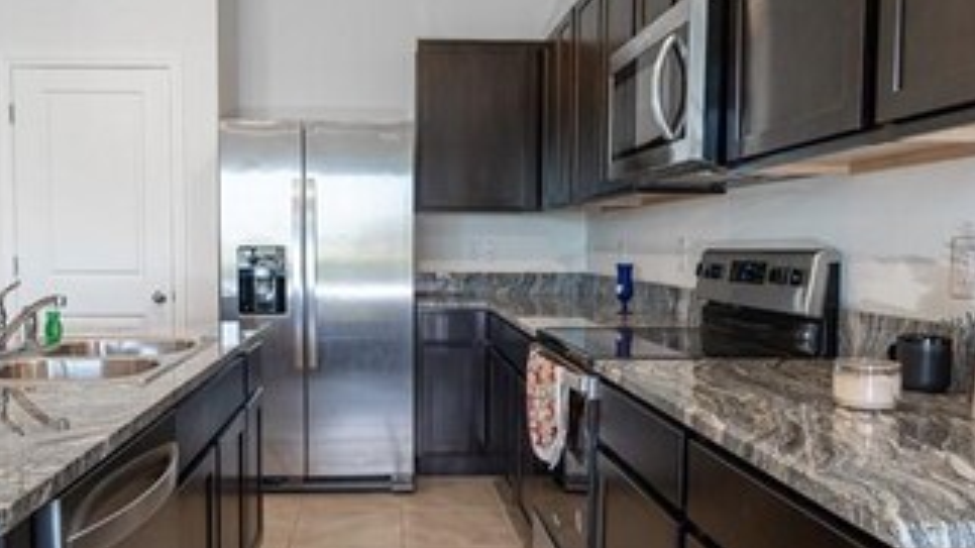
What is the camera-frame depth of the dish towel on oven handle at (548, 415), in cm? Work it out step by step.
Opposite edges: (549, 355), (542, 463)
True span across the line of sight ~ 31.7 cm
Span in pixels = sqrt((549 - 542)**2 + (463 - 355)**2) = 108 px
Focal length ~ 910 px
Depth = focal length * true span / span in pixels = 910 * 31.7 / 108 = 267.1 cm
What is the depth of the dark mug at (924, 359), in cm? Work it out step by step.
Opposite edges: (887, 353), (953, 353)
True span across the line of sight ~ 12.6 cm
Span in pixels = 953 - 887 = 66 px
Depth = focal length * true span / span in pixels = 910 * 12.6 / 66 = 173.7 cm
